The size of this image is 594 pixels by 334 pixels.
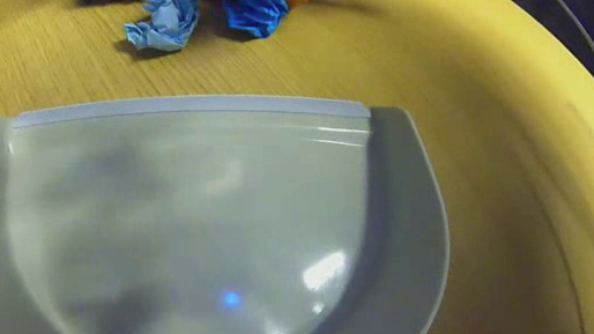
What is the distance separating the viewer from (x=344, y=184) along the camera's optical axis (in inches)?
7.02

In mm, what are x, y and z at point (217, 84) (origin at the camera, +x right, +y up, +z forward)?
(-41, 54, 204)

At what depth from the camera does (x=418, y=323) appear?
12.5 centimetres

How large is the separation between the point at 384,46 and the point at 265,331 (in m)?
0.225

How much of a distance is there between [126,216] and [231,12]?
0.529 feet

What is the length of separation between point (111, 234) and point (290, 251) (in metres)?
0.079

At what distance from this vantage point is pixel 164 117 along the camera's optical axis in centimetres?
16.5

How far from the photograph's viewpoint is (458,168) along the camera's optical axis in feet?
0.703

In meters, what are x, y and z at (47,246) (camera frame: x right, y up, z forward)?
(-0.107, -0.035, 0.131)

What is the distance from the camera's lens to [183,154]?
163mm

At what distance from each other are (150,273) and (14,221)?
7.2 centimetres

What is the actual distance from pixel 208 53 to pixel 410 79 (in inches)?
5.14

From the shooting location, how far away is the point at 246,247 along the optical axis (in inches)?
6.04

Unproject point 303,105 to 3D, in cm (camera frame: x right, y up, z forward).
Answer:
(0.4, 3.5, 18.4)

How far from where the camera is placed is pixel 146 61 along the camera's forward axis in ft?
0.669

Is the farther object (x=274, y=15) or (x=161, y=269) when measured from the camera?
(x=274, y=15)

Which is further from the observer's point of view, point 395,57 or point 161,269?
point 395,57

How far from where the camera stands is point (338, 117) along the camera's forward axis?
18.8 centimetres

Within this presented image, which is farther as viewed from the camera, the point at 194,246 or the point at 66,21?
the point at 66,21

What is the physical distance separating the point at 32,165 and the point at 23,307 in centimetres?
7.8

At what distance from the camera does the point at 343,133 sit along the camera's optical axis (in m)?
0.188
